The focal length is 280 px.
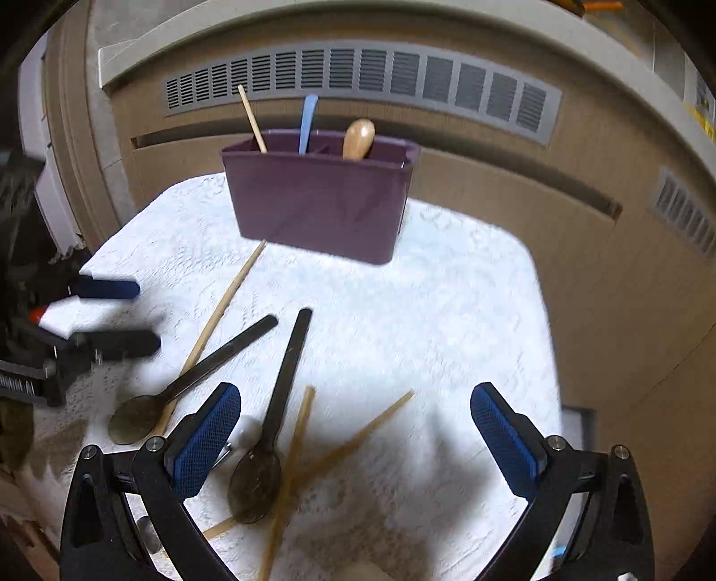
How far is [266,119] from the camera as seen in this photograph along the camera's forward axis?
12.09 inches

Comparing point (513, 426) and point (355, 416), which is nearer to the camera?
point (513, 426)

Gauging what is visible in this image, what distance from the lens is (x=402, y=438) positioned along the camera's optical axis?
0.162 metres

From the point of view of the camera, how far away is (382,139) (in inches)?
9.79

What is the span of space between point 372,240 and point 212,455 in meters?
0.217

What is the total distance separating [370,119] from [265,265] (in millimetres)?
217

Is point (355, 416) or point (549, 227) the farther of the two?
point (549, 227)

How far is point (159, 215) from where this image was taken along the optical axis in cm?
33.3

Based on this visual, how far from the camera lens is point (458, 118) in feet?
0.820

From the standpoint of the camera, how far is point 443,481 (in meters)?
0.142

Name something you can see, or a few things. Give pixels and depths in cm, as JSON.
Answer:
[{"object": "chopstick", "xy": [252, 119], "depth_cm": 25.5}, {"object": "wooden spoon", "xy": [359, 139], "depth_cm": 24.0}, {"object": "purple caddy", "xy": [320, 206], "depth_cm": 23.7}, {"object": "grey vent grille", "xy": [358, 76], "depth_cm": 24.2}, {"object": "blue handle", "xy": [308, 123], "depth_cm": 24.7}]

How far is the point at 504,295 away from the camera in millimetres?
254

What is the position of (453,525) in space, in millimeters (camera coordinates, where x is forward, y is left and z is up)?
(120, -60, -137)

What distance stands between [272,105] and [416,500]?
1.456ft

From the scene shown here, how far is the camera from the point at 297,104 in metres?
0.283

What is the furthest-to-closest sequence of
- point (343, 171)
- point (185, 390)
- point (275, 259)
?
point (275, 259)
point (343, 171)
point (185, 390)

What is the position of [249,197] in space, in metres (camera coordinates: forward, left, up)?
(0.250, 0.109, 0.107)

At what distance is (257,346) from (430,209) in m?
0.270
